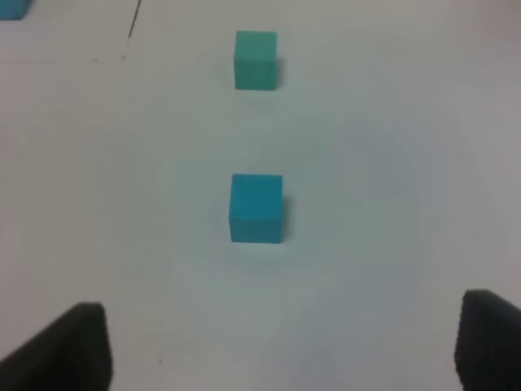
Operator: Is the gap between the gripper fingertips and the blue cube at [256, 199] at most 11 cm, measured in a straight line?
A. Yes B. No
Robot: B.
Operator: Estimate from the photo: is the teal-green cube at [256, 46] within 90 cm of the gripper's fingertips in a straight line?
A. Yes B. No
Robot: A.
